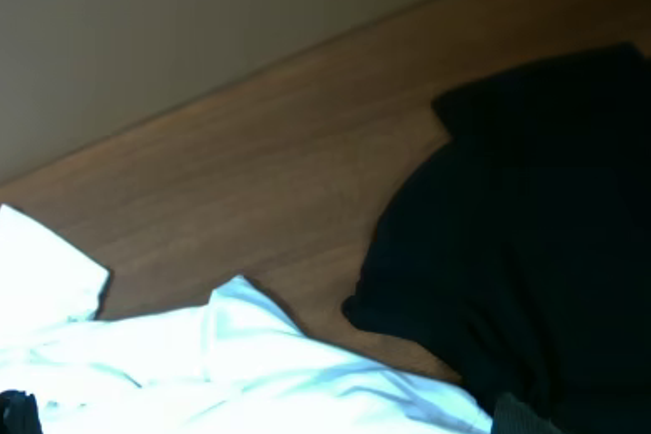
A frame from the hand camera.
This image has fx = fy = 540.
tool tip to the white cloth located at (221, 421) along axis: 280 mm
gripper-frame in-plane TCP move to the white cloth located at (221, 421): Left 40 mm, down 280 mm
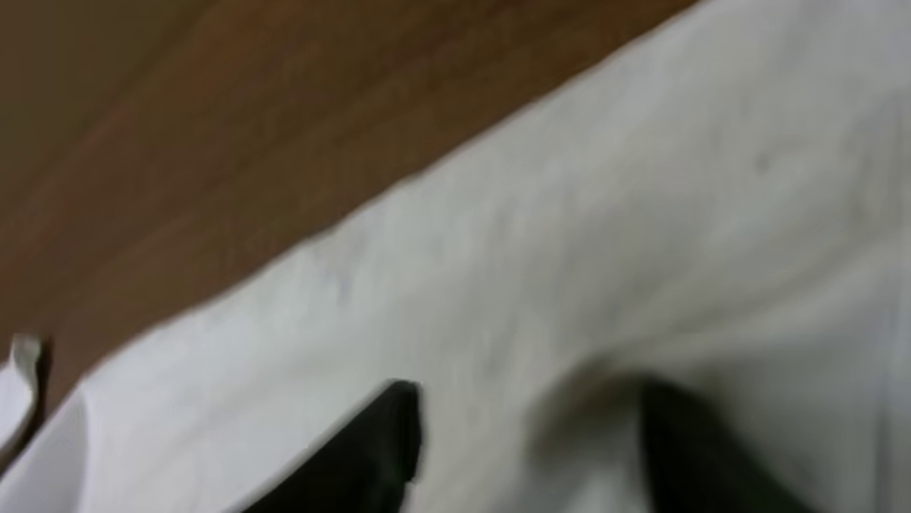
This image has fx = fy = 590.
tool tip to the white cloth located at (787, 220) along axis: 16 mm
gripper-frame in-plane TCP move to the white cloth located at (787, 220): Right 43 mm, up 26 mm
